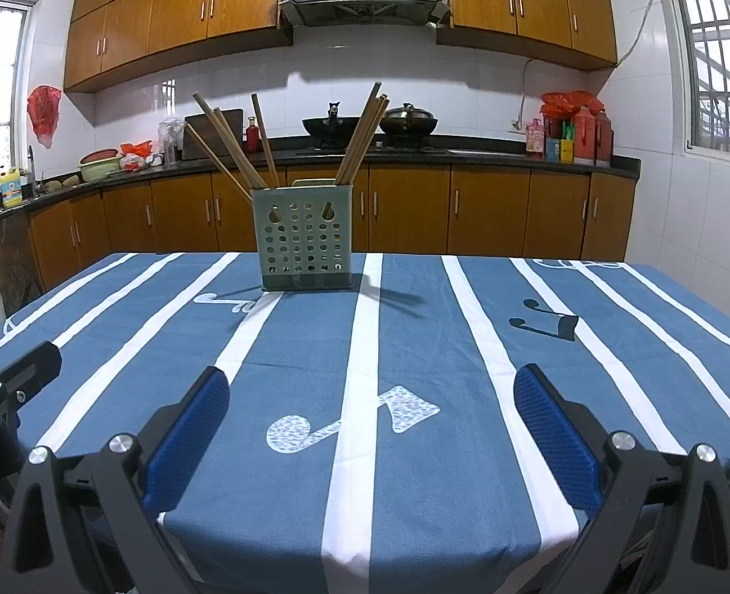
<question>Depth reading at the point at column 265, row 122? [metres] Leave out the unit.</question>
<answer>1.86</answer>
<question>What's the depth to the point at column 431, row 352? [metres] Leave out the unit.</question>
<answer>0.34</answer>
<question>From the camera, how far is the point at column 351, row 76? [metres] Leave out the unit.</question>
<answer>1.75</answer>
